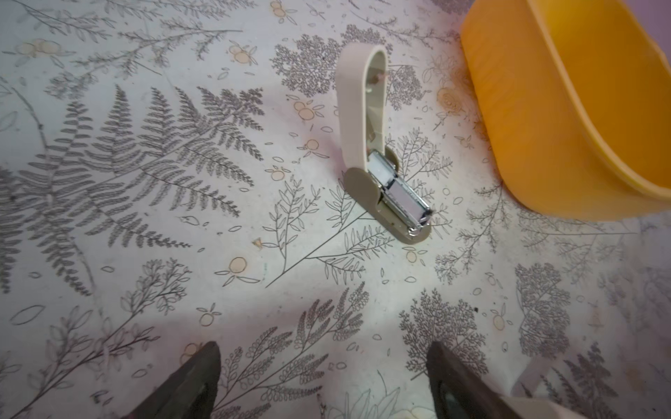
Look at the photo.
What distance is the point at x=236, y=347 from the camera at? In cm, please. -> approx. 11.4 cm
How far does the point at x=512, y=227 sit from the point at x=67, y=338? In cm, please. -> approx. 27.8 cm
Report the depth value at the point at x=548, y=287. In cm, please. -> approx. 17.9 cm
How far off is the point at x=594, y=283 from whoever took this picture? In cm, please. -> approx. 19.4 cm
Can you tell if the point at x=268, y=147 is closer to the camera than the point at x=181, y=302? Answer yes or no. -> no
